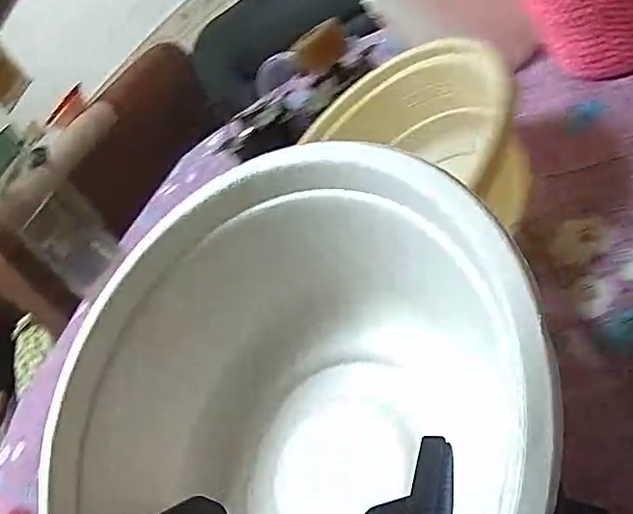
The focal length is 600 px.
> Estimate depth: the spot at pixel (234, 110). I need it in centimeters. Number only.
173.7
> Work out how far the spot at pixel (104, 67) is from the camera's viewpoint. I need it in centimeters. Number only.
218.8
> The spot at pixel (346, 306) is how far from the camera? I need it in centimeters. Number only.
16.7
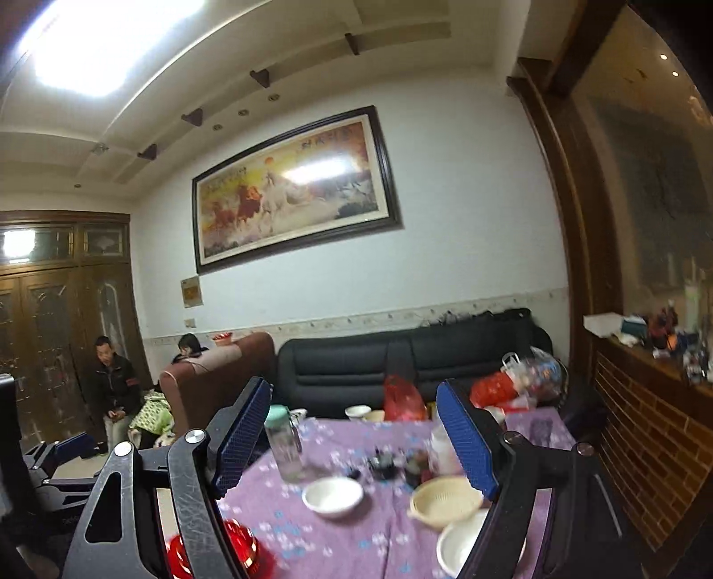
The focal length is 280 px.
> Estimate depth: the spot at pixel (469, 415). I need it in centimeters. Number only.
9.2
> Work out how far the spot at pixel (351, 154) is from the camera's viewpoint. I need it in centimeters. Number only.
181.9
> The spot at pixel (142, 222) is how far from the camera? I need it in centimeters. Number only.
257.7
